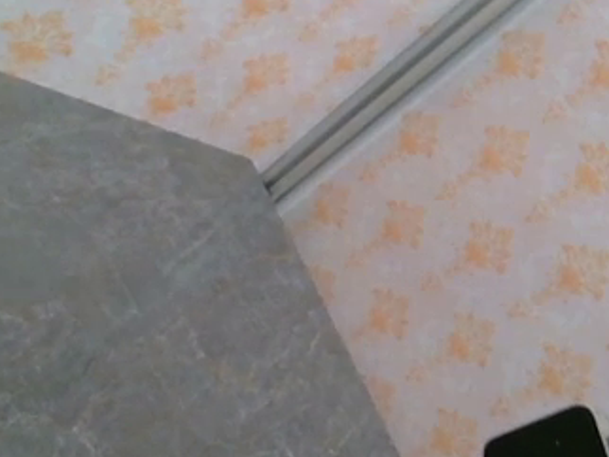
How far is pixel (x=587, y=135) from me, looking through this camera?
69.6 cm
Pixel (x=598, y=276) — depth?
66.8 cm
the depth at pixel (x=526, y=342)?
69.3 cm
With pixel (x=14, y=197) as zero, what's the depth of pixel (x=44, y=97)?
10.1 cm
